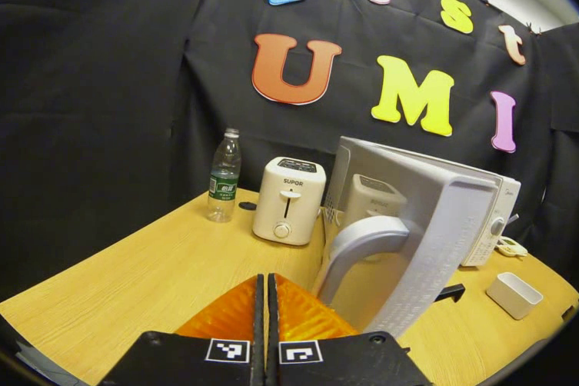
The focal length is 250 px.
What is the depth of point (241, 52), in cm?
74.2
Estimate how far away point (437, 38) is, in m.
0.67
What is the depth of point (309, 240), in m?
0.45
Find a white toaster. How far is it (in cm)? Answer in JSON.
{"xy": [292, 186], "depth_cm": 41.7}
